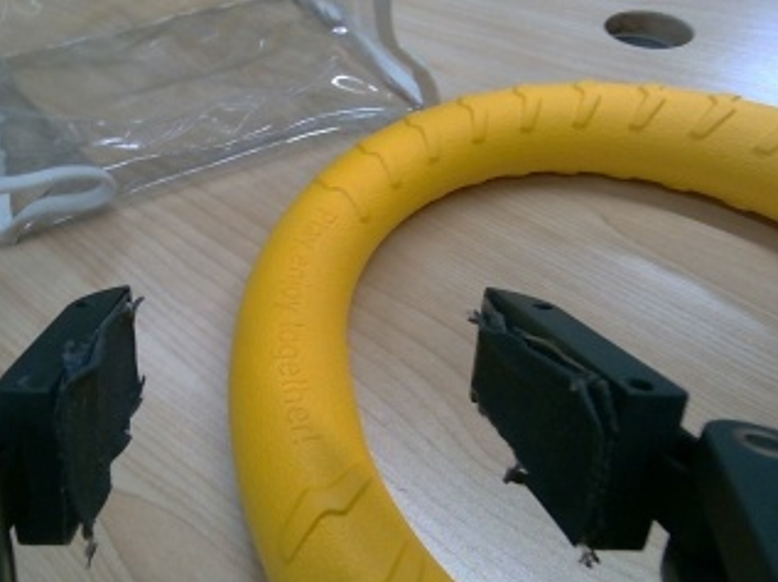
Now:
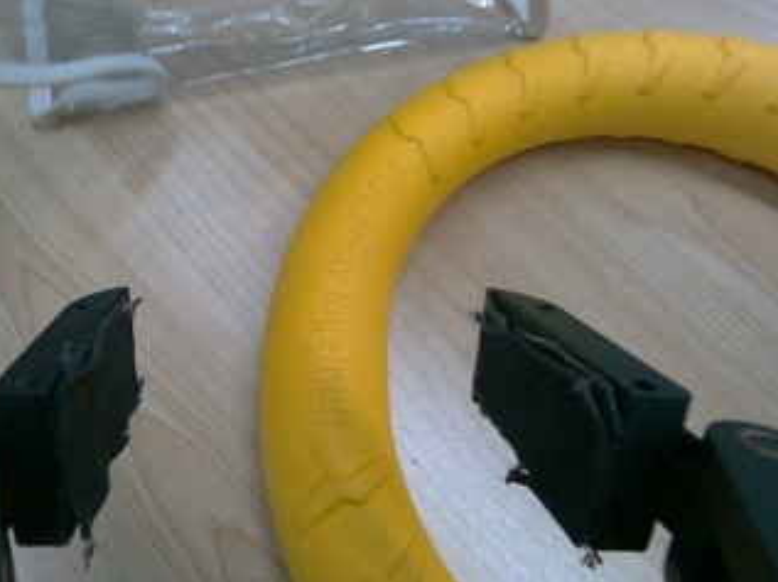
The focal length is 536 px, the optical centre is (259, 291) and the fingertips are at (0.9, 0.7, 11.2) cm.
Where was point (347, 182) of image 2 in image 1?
[285, 232]
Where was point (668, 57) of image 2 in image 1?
[537, 100]
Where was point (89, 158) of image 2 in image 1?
[50, 264]
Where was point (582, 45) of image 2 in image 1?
[465, 102]
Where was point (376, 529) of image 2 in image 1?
[364, 537]
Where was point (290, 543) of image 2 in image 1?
[279, 577]
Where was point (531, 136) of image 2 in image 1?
[443, 178]
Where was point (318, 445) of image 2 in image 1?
[292, 463]
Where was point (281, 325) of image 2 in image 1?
[241, 361]
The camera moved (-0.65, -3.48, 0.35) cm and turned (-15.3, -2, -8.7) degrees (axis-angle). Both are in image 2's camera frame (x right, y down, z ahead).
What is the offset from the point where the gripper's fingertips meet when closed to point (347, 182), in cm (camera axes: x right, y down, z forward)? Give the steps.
Match in image 1: (285, 232)
Lens distortion: small
With the camera's turn undone = (285, 232) rotated by (15.3, 2, 8.7) degrees = (327, 86)
Shift in y = 86 - 182 = -96 px
Pixels from centre = 86 - 291 = -205 px
Depth = (focal length * move down - pixels from centre * move ahead) / shift = (536 * (-3.48) - (-205) * 0.35) / (-96) = (-1865.28 - (-71.75)) / (-96) = -1793.53 / (-96) = 18.7 cm
Right of the camera = (x - centre x) * depth / focal length = (347 - 259) * 18.7 / 536 = 3.1 cm
Down from the camera = (y - centre y) * depth / focal length = (182 - 291) * 18.7 / 536 = -3.8 cm
From the fingertips = (right, down, depth) - fingertips = (3.1, -3.8, 18.7) - (0.9, 0.7, 11.2) = (2.2, -4.5, 7.5) cm
Between the fingers? no
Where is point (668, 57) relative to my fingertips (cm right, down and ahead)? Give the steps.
Match in image 1: (537, 100)
Lens distortion: small
With the camera's turn undone = (537, 100) rotated by (15.3, 2, 8.7) degrees = (644, -32)
Shift in y = -32 - 57 = -89 px
Pixels from centre = -32 - 291 = -323 px
Depth = (focal length * move down - pixels from centre * move ahead) / shift = (536 * (-3.48) - (-323) * 0.35) / (-89) = (-1865.28 - (-113.05)) / (-89) = -1752.23 / (-89) = 19.7 cm
Right of the camera ≈ 15.2 cm
Down from the camera ≈ -8.8 cm
From the fingertips = (right, down, depth) - fingertips = (15.2, -8.8, 19.7) - (0.9, 0.7, 11.2) = (14.3, -9.5, 8.5) cm
Between the fingers? no
